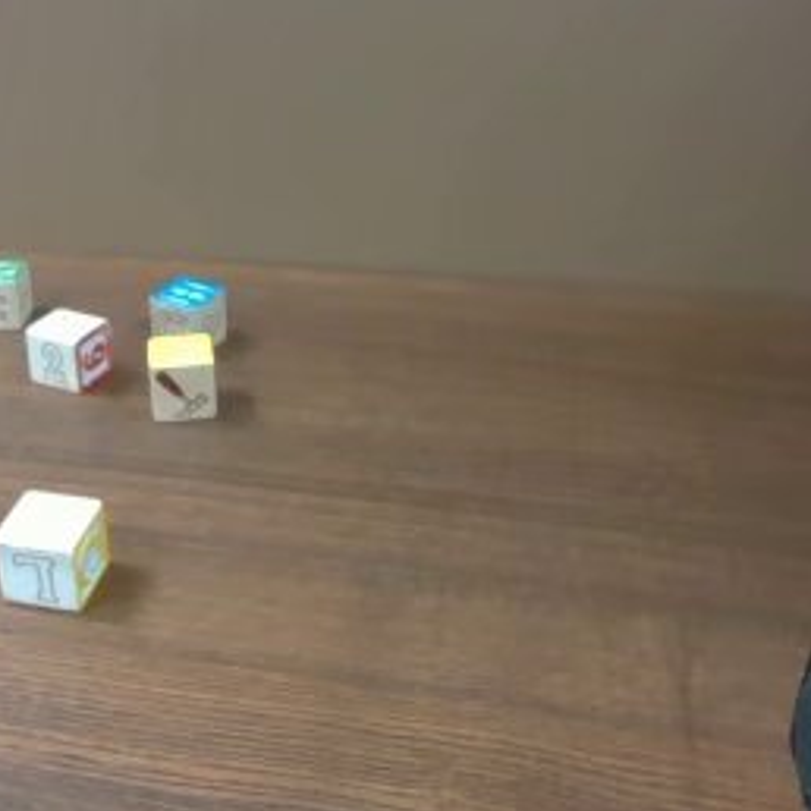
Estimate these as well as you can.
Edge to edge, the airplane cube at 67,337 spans 1.6 inches.
